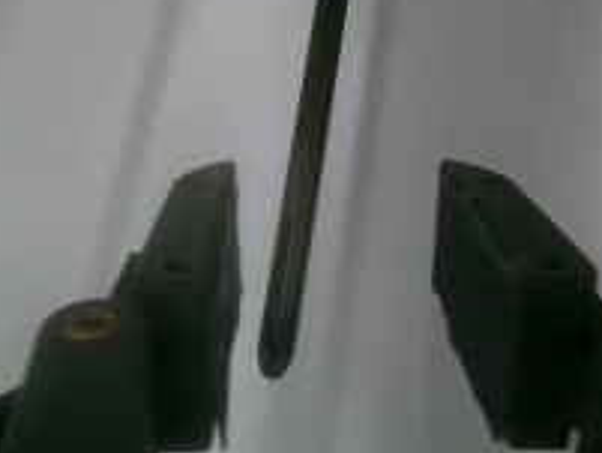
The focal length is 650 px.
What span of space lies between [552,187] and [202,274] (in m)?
0.141

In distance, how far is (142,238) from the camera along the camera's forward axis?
17.6cm

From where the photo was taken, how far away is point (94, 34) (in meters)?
0.185

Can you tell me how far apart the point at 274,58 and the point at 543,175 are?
8.5 cm

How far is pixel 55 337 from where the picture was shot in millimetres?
68

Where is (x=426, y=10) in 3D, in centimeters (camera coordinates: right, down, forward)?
(3.8, -6.6, 19.5)

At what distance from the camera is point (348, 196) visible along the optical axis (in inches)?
7.22

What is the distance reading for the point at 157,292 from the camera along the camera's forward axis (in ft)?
0.243

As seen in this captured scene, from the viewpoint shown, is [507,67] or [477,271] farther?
[507,67]

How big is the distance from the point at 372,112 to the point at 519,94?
4.5cm

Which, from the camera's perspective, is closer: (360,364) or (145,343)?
(145,343)

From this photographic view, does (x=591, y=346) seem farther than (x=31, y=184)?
No

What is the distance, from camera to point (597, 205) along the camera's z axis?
0.189 meters

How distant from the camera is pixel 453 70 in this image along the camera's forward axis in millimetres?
193

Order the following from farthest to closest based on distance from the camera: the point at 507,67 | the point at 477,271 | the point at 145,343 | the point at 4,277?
the point at 507,67, the point at 4,277, the point at 477,271, the point at 145,343

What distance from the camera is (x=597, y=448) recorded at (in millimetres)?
74

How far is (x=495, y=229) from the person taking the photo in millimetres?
86

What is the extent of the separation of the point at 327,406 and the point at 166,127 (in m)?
0.088

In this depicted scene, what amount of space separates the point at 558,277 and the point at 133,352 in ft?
0.157

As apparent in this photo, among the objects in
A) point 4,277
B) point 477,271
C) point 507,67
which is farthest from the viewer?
point 507,67

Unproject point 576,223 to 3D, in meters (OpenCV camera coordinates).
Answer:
(0.078, -0.001, 0.187)

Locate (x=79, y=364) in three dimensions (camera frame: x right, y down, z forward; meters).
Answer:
(-0.022, 0.013, 0.064)
